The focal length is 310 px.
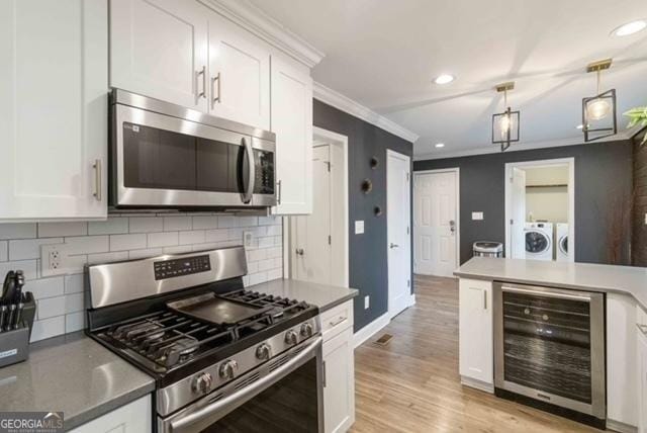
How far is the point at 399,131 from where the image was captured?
414cm

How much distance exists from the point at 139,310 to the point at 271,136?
1.08m

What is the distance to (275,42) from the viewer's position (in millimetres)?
1823

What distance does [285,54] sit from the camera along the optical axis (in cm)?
191

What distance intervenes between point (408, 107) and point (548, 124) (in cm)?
214

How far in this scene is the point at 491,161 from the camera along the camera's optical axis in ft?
18.5

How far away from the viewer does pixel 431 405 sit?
2268 millimetres

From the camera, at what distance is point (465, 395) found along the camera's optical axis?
2381 mm

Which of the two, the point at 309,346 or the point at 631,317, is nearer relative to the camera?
the point at 309,346

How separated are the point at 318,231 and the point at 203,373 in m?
2.27

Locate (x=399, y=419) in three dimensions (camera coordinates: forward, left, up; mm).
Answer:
(2121, -521, -1382)

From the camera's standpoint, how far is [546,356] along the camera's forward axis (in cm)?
217

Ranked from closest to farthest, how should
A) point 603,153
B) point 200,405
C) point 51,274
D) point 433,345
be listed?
1. point 200,405
2. point 51,274
3. point 433,345
4. point 603,153

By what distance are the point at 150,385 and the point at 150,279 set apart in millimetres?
652

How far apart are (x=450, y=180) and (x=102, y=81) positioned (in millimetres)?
6015

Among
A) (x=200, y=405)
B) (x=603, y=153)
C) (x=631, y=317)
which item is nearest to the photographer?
(x=200, y=405)

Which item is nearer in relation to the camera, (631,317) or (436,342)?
(631,317)

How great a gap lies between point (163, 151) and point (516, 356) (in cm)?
263

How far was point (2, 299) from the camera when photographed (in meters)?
1.06

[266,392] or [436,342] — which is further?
[436,342]

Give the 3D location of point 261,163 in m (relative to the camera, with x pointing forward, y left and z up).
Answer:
(1.65, 0.33, 0.28)

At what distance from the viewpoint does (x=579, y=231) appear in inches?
191

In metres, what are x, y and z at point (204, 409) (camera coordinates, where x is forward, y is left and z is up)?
(1.05, 0.40, -0.65)
